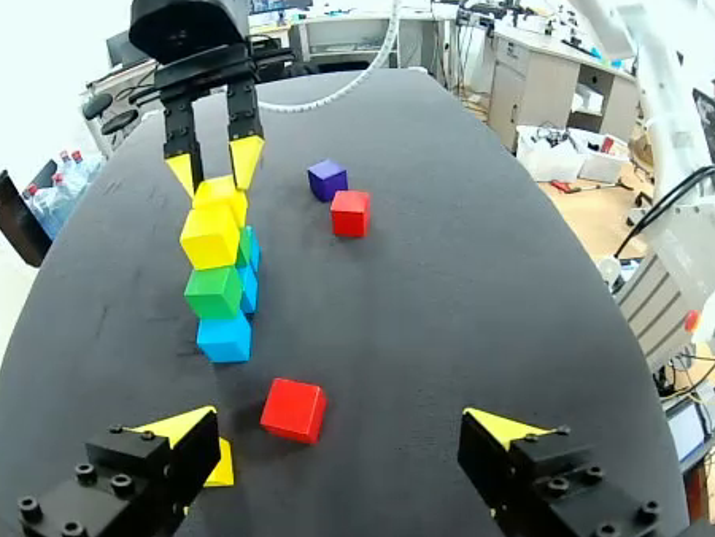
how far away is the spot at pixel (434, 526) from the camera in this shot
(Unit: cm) 15.1 centimetres
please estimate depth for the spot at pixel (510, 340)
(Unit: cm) 23.4 centimetres
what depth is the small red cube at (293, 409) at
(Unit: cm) 18.0 centimetres
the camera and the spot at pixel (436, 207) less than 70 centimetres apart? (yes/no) yes
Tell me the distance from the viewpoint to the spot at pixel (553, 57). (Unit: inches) 53.7 inches
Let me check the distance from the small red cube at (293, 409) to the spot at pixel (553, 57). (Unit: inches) 82.3 inches
